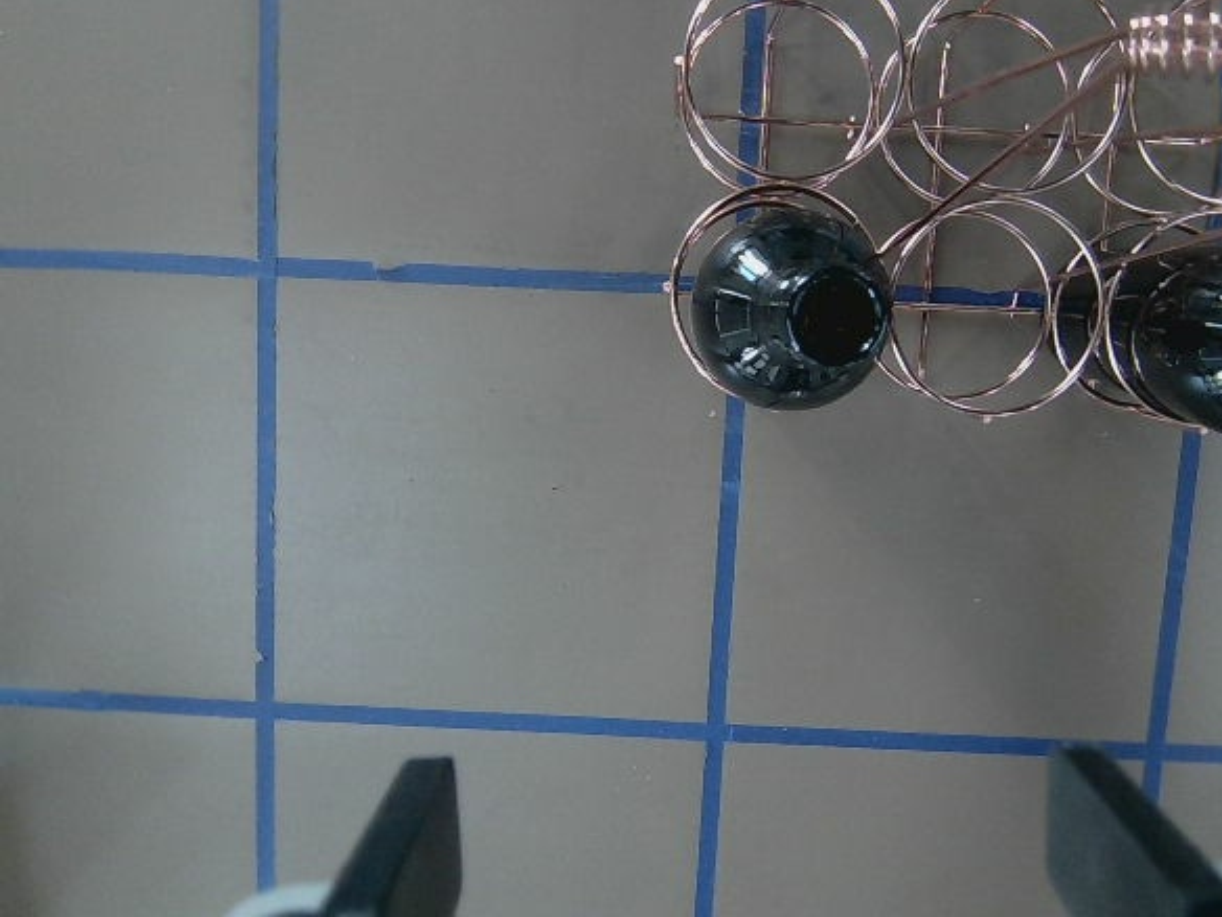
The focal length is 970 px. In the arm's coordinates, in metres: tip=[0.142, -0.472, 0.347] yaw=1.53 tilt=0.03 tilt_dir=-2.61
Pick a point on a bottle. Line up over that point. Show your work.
Bottle: pixel (791, 294)
Spot straight below the gripper: (712, 482)
Gap right in the image ≈ 0.018 m
Gap up in the image ≈ 0.084 m
Image right, in the arm's axes = (cos(yaw), sin(yaw)) = (cos(1.53), sin(1.53)) = (0.041, 0.999)
Image up, in the arm's axes = (-sin(yaw), cos(yaw)) = (-0.999, 0.041)
Move = gap right × image right + gap up × image up = 0.018 × (0.041, 0.999) + 0.084 × (-0.999, 0.041) = (-0.083, 0.021) m
New position = tip + move = (0.142, -0.472) + (-0.083, 0.021) = (0.059, -0.451) m
Length of the move = √((-0.083)² + 0.021²) = 0.086 m
Lined up to begin with (within 0.02 m)? 0.086 ≥ 0.02, so no
